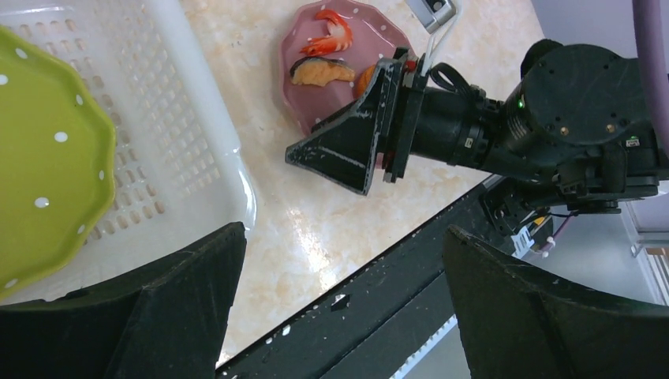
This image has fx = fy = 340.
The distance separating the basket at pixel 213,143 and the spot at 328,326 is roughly 22.2 cm.
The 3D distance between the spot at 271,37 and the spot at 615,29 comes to 62.6 cm.
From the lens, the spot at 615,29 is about 60.0 cm away.
